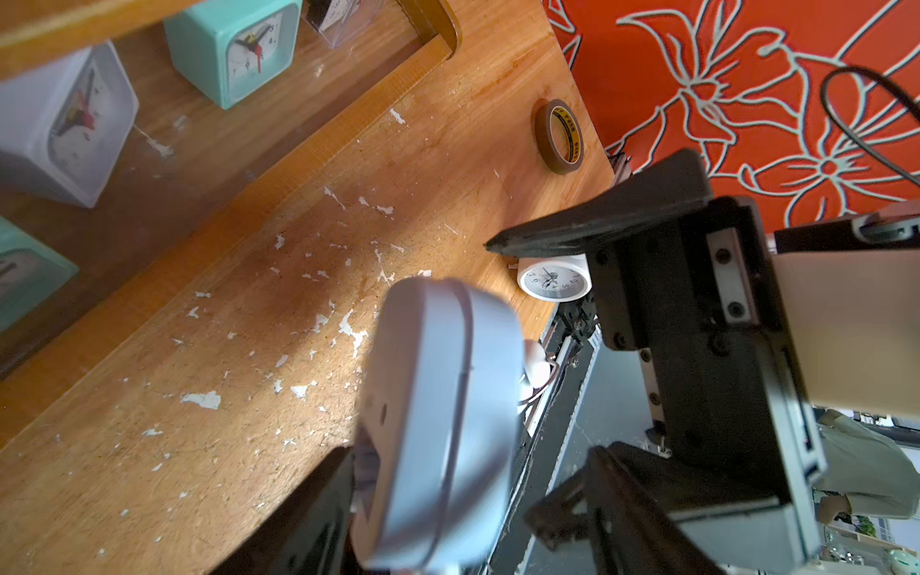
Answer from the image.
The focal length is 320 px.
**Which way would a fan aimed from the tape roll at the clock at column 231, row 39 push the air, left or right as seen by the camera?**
Left

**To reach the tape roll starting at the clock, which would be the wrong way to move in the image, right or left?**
Left

